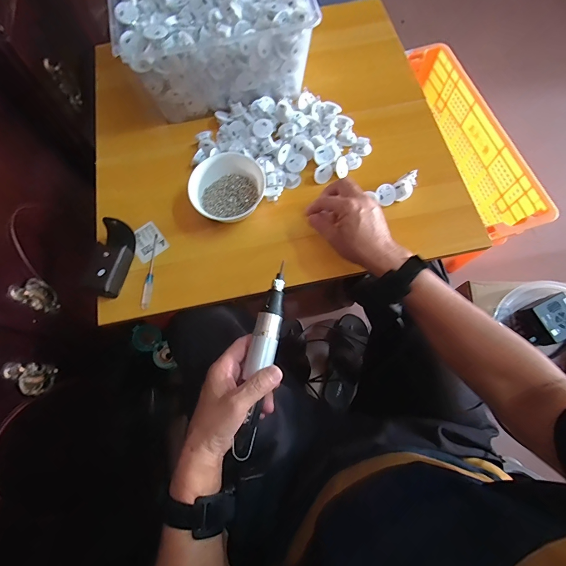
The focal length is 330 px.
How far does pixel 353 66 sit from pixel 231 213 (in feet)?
1.160

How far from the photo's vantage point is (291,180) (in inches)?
21.39

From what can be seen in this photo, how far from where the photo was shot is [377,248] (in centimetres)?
42.2

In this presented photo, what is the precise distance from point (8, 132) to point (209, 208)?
11.30 inches

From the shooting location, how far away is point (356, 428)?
1.496ft

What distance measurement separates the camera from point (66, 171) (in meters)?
0.579

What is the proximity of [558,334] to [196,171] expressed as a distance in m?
0.679

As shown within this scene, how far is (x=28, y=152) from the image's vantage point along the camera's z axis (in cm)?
49.7

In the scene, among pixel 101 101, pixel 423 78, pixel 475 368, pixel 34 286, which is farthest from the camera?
pixel 423 78

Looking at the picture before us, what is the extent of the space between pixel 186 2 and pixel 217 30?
84 millimetres

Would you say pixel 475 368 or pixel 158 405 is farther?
pixel 158 405

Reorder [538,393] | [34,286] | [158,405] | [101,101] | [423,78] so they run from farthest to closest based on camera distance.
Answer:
1. [423,78]
2. [158,405]
3. [101,101]
4. [34,286]
5. [538,393]

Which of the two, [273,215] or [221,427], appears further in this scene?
[273,215]

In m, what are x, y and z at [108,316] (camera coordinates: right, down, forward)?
(-0.253, 0.049, 0.482)

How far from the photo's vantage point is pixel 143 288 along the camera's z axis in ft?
1.622

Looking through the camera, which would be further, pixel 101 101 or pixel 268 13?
pixel 101 101

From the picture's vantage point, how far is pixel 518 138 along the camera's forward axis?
6.106 feet

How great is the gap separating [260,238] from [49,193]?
0.347 meters

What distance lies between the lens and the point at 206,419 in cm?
35.2

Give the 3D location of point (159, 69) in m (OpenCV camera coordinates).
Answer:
(-0.184, -0.319, 0.496)

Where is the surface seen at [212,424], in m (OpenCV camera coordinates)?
(-0.074, 0.147, 0.346)

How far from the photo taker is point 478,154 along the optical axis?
2.897 ft

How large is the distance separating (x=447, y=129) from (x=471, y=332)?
0.804 metres
